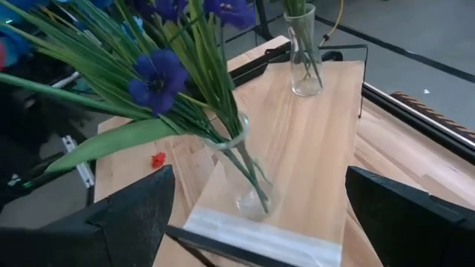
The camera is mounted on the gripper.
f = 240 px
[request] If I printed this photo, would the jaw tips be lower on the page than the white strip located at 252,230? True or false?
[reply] False.
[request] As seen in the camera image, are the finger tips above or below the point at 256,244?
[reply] The finger tips appear above the point at 256,244 in the camera image.
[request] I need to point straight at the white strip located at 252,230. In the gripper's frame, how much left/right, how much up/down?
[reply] In gripper coordinates, pointing the fingers straight at the white strip located at 252,230 calls for a shift of 2mm right and 159mm down.
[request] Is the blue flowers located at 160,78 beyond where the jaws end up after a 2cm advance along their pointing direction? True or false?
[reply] true
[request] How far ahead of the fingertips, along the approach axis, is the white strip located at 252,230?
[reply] The approach-axis offset between the TCP and the white strip located at 252,230 is 139mm.
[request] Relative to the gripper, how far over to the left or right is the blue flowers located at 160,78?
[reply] The sideways correction needed to align the end effector with the blue flowers located at 160,78 is 56mm left.
